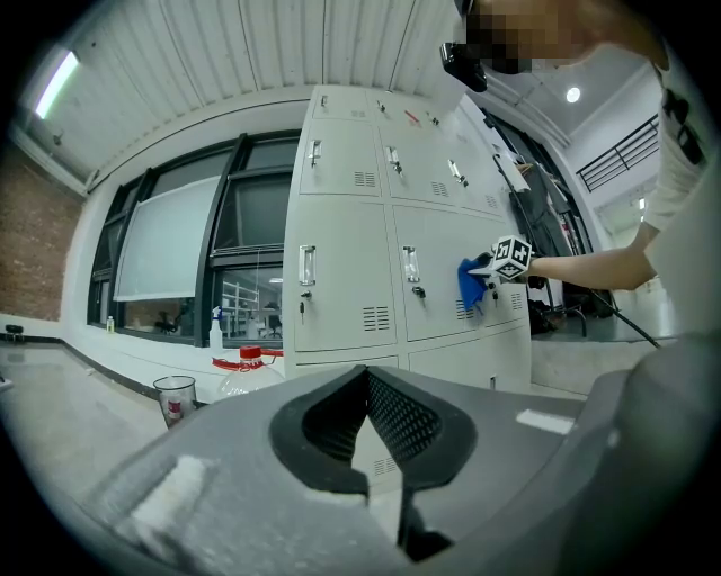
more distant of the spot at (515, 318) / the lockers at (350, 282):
spot at (515, 318)
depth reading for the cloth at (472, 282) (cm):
46.7
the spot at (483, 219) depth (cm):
56.9
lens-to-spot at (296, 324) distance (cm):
38.8
